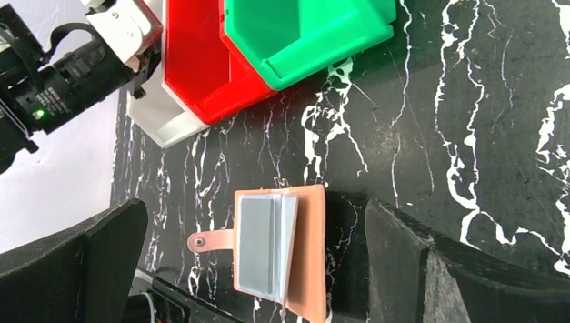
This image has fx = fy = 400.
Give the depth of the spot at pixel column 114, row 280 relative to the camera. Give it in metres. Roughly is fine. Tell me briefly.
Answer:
I'd estimate 0.12 meters.
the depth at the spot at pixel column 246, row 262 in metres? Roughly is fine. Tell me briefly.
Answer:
Looks like 0.39 meters.
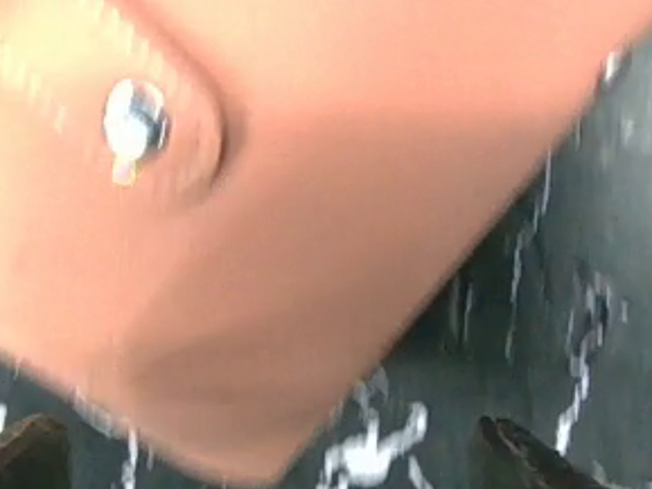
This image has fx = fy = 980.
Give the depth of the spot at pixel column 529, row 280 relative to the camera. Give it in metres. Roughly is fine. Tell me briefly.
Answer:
I'd estimate 0.16 meters.
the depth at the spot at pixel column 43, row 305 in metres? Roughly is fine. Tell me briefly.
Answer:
Looks like 0.16 meters.
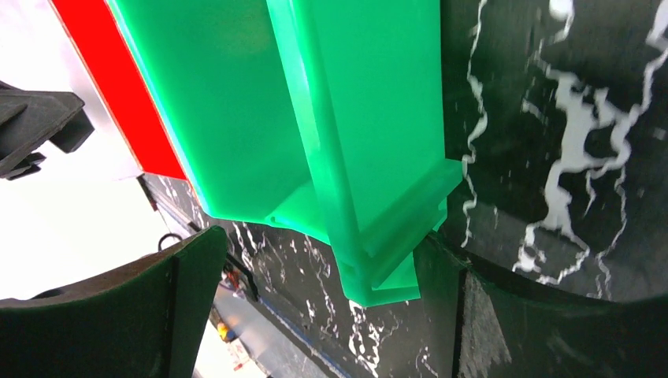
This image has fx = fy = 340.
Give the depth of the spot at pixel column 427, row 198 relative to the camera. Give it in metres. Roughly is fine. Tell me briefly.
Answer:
I'd estimate 0.14 meters.
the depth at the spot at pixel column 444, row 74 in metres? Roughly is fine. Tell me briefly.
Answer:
Looks like 0.14 meters.
